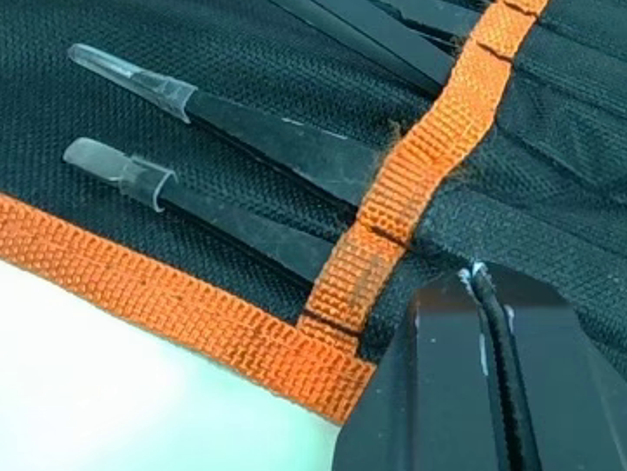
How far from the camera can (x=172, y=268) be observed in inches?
4.38

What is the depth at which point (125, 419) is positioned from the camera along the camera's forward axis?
103 millimetres

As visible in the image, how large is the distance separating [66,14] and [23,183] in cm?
3.6

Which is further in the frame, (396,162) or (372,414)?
(396,162)

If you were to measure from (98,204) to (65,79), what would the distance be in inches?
1.04

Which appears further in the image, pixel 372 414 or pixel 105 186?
pixel 105 186

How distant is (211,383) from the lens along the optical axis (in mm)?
104

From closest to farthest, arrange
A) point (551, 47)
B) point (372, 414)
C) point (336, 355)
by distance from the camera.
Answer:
point (372, 414)
point (336, 355)
point (551, 47)

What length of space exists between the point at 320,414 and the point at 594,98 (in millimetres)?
76

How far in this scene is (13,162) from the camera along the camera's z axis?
12.1 cm

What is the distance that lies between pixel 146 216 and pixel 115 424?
1.31 inches

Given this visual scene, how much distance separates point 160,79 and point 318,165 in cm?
3.4

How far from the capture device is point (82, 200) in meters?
0.117

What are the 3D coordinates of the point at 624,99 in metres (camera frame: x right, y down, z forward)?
(0.058, -0.025, 0.120)

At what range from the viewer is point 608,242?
0.109 m

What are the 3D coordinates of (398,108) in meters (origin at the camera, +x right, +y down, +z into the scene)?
(0.016, -0.023, 0.122)

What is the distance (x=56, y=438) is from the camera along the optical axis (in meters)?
0.103

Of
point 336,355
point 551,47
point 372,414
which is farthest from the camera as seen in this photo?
point 551,47

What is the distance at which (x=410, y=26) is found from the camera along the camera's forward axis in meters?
0.136

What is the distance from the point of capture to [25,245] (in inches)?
4.50

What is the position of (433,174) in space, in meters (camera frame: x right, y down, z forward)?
(0.020, -0.010, 0.113)
